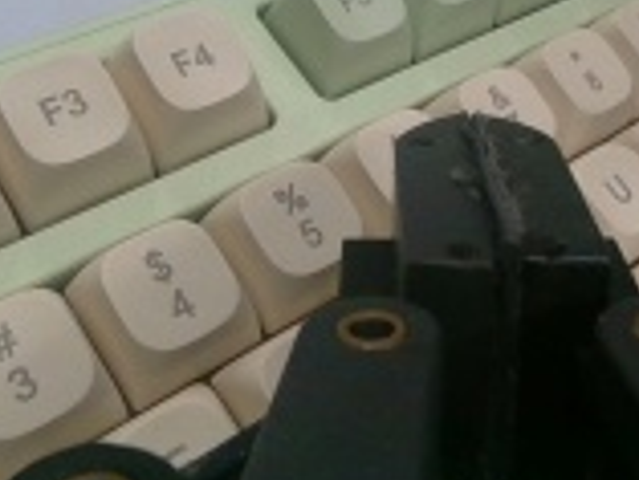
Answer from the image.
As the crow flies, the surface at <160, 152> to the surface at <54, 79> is 1.6 cm.
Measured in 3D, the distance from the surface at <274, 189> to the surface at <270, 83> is 2.5 cm.
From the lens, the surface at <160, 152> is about 11.9 cm away.
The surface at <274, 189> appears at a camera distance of 11.4 cm.
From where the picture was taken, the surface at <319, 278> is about 11.1 cm away.
